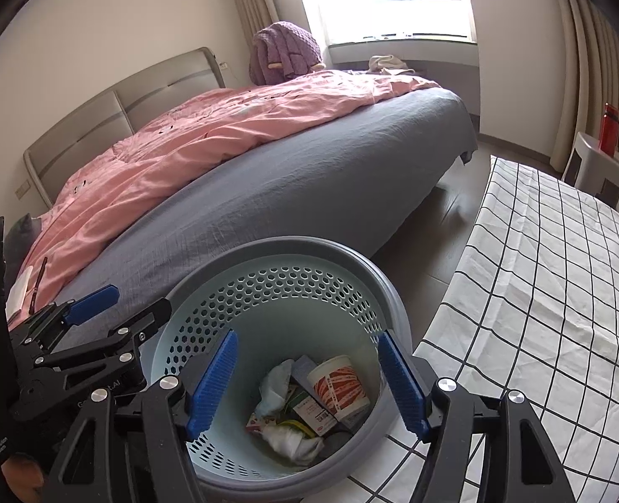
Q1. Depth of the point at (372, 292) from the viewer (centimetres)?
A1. It's roughly 22.5 cm from the lens.

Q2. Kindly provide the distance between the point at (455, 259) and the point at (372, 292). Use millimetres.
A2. Close to 749 mm.

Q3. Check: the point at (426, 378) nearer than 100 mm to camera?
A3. Yes

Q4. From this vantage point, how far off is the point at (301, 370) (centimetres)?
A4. It's roughly 39.5 cm from the lens.

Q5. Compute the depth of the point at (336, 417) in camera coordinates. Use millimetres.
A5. 294 mm, roughly.

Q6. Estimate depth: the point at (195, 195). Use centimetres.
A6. The camera is 39.6 cm from the point at (195, 195).

